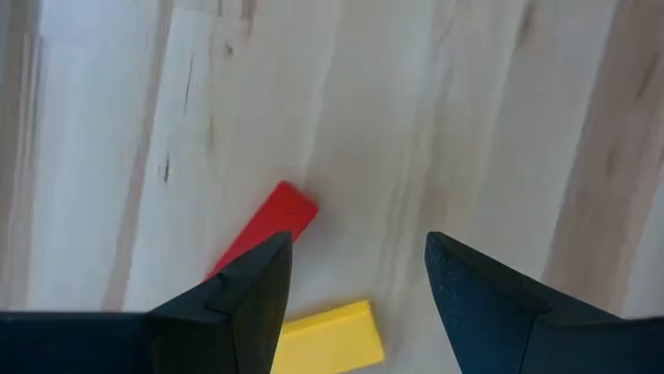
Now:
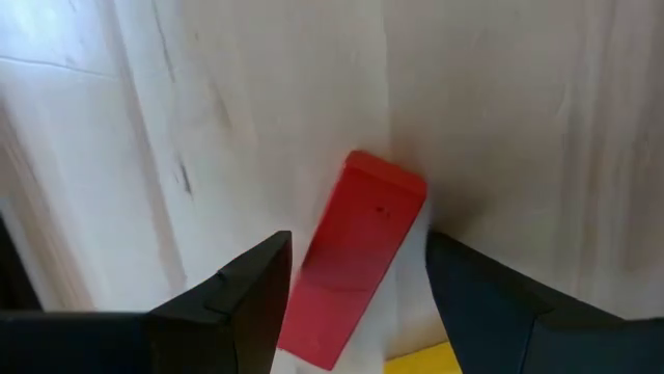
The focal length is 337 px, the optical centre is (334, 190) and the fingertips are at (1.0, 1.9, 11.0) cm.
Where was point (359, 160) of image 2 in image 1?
[285, 185]
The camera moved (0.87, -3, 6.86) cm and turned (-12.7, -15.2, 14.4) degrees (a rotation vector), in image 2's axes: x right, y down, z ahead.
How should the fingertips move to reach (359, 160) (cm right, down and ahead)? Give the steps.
Match in image 1: (285, 185)
Lens distortion: small
Corrected for the turn = (285, 185) rotated by (12.7, 15.2, -14.4) degrees = (365, 111)
Disparity in y = 111 − 160 = -49 px
Pixels from centre = 111 − 190 = -79 px
Depth = (focal length × move down − pixels from centre × move ahead) ÷ disparity = (337 × (-3) − (-79) × 6.86) ÷ (-49) = (-1011 − (-541.94)) ÷ (-49) = -469.06 ÷ (-49) = 9.6 cm
Right of the camera = (x − centre x) × depth ÷ focal length = (359 − 334) × 9.6 ÷ 337 = 0.7 cm
Down from the camera = (y − centre y) × depth ÷ focal length = (160 − 190) × 9.6 ÷ 337 = -0.9 cm
Offset = (right, down, depth) − fingertips = (0.7, -0.9, 9.6) − (1.0, 1.9, 11.0) = (-0.3, -2.8, -1.4) cm
Between the fingers? no
